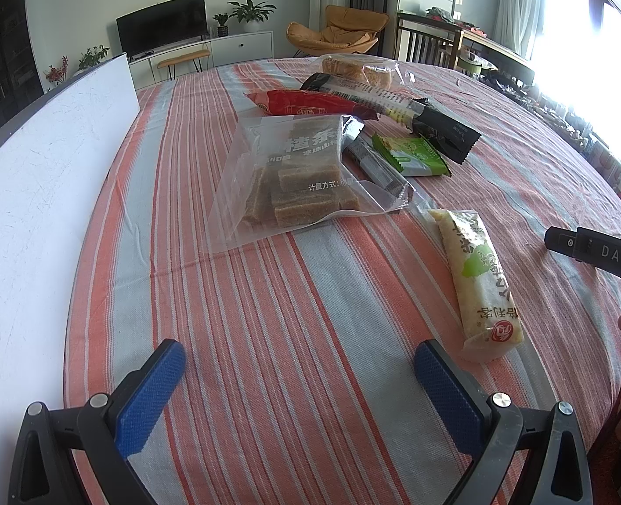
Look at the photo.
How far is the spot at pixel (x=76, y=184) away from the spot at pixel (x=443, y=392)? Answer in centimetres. 24.9 cm
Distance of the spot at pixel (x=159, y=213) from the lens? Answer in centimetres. 16.0 cm
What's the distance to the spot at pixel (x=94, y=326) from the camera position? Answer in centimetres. 10.7 cm
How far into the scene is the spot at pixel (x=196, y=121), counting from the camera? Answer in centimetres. 25.1 cm
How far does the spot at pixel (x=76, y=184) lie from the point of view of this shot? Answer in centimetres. 13.8 cm
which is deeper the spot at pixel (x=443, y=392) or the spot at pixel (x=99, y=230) the spot at pixel (x=99, y=230)
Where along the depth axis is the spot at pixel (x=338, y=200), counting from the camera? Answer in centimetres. 14.3 cm
